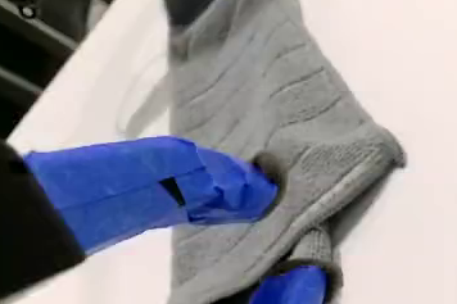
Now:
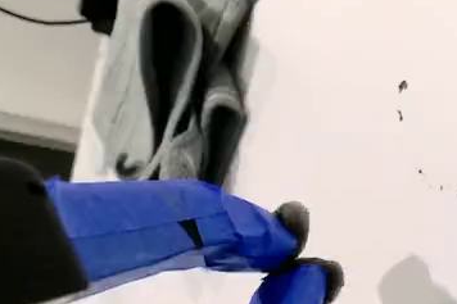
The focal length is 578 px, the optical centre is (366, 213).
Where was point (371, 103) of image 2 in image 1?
[446, 199]
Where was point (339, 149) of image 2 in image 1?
[400, 219]
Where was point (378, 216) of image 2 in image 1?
[413, 297]
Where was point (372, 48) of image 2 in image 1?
out of view
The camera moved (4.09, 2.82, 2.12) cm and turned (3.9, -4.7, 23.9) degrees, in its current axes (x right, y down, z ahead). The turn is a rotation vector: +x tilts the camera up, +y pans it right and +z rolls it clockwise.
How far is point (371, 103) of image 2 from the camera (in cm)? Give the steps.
Match in image 1: (446, 199)
Lens distortion: small
Corrected for the turn = (446, 199) rotated by (-3.9, 4.7, -23.9) degrees = (489, 196)
Parallax in x = 489 - 371 = 118 px
Pixels from centre = 489 - 366 = 123 px
Depth = (focal length * move right - pixels from centre * move ahead) / parallax = (578 * 4.09 - 123 * 2.12) / 118 = (2364.02 - 260.76) / 118 = 2103.26 / 118 = 17.8 cm
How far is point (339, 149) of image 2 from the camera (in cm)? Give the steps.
Match in image 1: (400, 219)
Lens distortion: small
Corrected for the turn = (400, 219) rotated by (-3.9, 4.7, -23.9) degrees = (454, 233)
Parallax in x = 454 - 339 = 115 px
Pixels from centre = 454 - 366 = 88 px
Depth = (focal length * move right - pixels from centre * move ahead) / parallax = (578 * 4.09 - 88 * 2.12) / 115 = (2364.02 - 186.56) / 115 = 2177.46 / 115 = 18.9 cm
